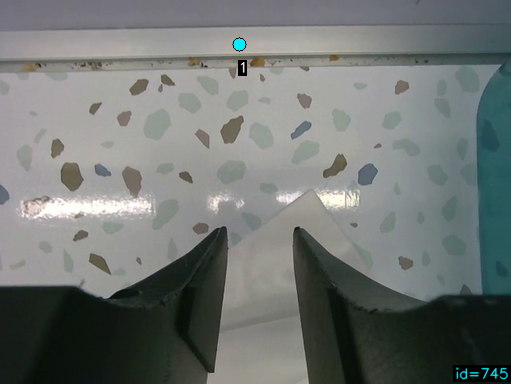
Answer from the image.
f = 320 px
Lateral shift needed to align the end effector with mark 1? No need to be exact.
14 mm left

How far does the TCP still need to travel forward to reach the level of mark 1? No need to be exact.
approximately 131 mm

